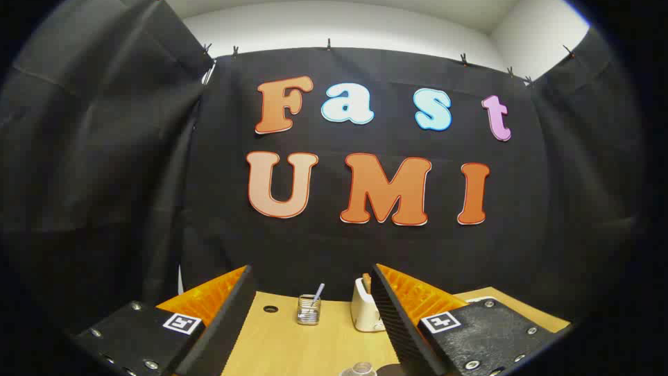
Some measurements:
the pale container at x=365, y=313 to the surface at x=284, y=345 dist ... 0.26 m.
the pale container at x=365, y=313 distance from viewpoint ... 0.56 m.
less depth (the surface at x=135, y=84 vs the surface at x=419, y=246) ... The surface at x=135, y=84.
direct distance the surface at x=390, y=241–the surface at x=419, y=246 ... 0.14 m.
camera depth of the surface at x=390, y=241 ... 0.87 m.
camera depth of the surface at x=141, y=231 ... 0.60 m.
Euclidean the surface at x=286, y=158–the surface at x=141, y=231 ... 0.68 m.
